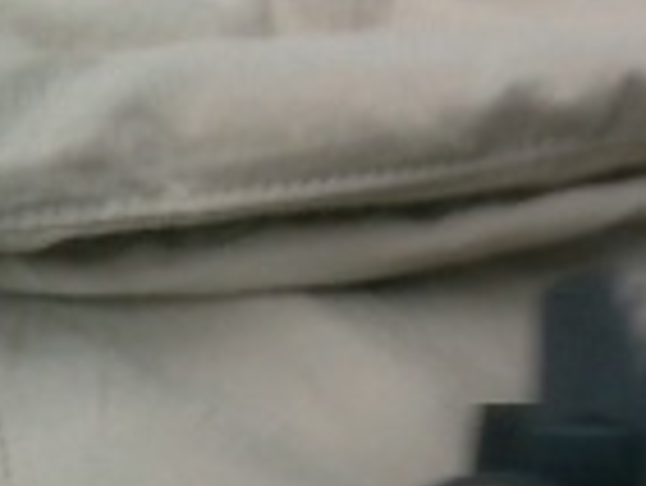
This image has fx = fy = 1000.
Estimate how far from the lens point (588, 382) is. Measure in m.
0.080 m
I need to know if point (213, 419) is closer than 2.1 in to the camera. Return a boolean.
false
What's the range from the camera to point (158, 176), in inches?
4.6 in
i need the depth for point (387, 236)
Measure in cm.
11.8 cm
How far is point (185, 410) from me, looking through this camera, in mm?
118 mm
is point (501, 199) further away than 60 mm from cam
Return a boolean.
true
